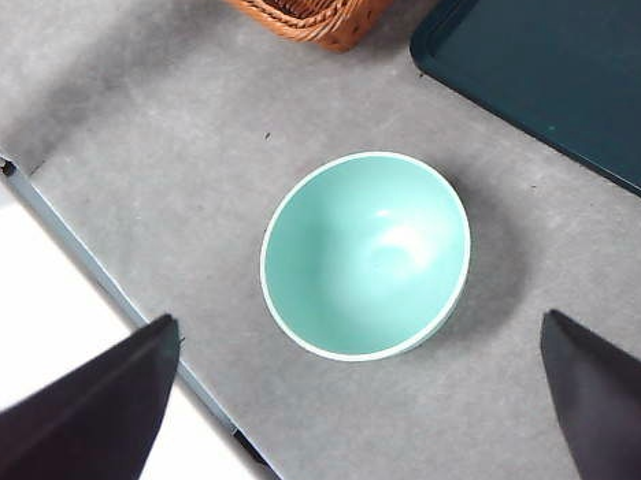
(1) To get the dark flat tray @ 622,49 out of the picture by the shortest sideways route, do I slide it left or right?
Solution: right
(2) Suppose the dark flat tray @ 622,49 gets bumped leftward in the photo. Does that move it toward the centre?
Solution: yes
